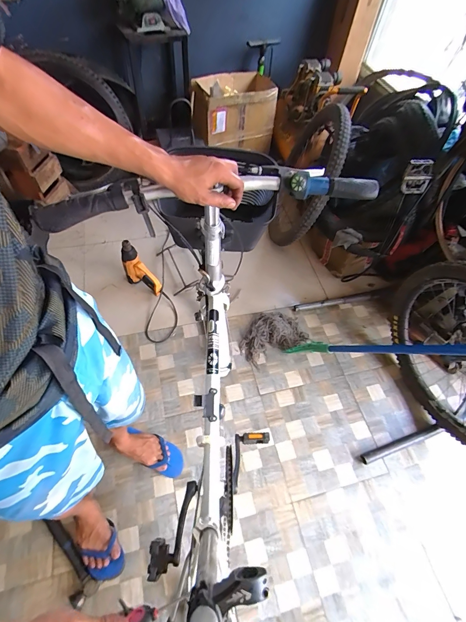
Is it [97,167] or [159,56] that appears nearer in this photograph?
[159,56]

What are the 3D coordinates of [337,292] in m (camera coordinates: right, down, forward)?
(0.537, -0.095, 1.596)

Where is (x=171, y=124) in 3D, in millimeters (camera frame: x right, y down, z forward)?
(-322, -972, 1622)

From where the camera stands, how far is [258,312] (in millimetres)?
1493

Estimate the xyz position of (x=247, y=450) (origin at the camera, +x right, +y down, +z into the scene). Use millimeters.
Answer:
(55, 524, 1171)

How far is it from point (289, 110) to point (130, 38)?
90.1cm

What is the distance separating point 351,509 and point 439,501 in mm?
346

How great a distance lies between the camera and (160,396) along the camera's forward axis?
50.33 inches

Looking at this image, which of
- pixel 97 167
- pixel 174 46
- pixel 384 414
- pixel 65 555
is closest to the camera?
pixel 65 555

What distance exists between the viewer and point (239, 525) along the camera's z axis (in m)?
1.05

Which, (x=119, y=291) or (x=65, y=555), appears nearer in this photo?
(x=65, y=555)

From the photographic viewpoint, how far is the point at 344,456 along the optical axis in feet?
3.91

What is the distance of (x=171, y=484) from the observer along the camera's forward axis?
3.623ft

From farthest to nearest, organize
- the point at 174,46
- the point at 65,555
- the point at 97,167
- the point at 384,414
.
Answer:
the point at 97,167, the point at 174,46, the point at 384,414, the point at 65,555

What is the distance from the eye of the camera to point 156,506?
107.5 cm

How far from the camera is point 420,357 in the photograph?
1335 mm

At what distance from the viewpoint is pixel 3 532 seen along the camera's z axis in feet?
3.29

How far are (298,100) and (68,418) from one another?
1.99m

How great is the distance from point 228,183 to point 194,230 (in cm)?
33.4

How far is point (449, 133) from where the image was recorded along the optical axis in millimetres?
1107

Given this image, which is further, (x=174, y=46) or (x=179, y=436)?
(x=174, y=46)

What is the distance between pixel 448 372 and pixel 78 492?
1409 mm

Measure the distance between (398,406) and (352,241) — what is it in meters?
0.73
